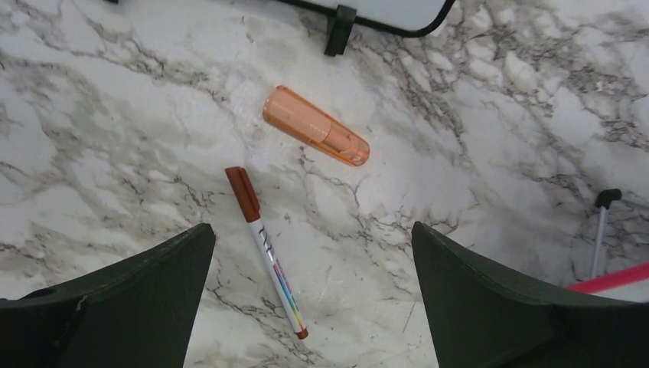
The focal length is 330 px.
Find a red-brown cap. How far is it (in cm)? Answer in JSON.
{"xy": [237, 175], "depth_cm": 23.6}
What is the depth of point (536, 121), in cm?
28.8
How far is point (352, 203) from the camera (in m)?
0.262
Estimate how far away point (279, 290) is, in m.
0.249
